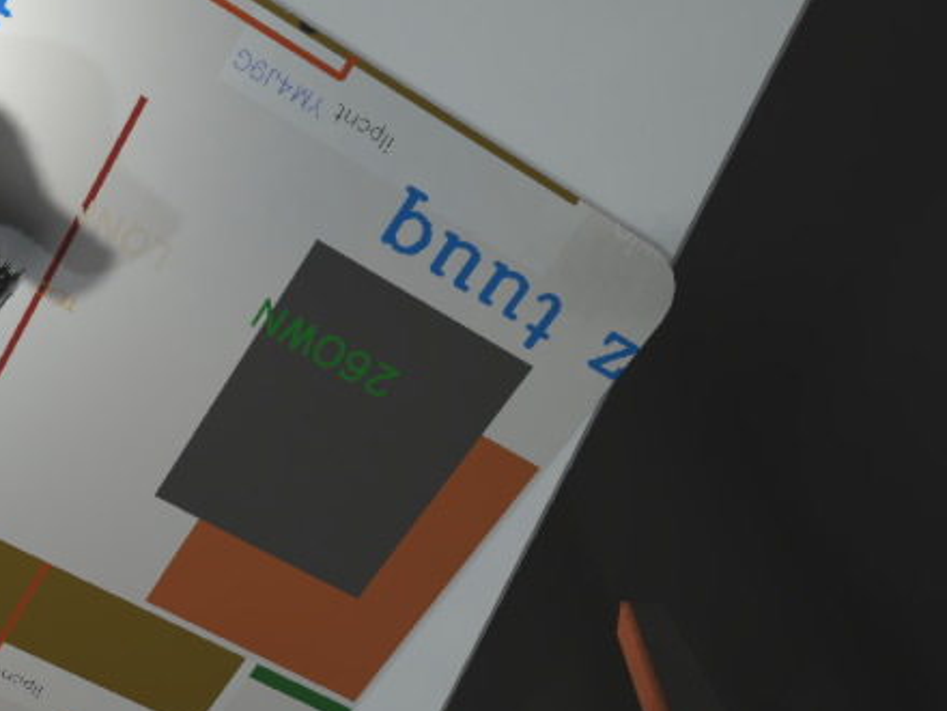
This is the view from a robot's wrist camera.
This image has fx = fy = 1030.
Along the approach direction, how far must the gripper still advance to reach the spot at x=491, y=212? -> 4.6 inches
Would the gripper have to move left or right to meet the spot at x=491, y=212? -> Right
What is the projected distance from the fingertips to the spot at x=293, y=537 along the approach direction? -> 4.5 inches
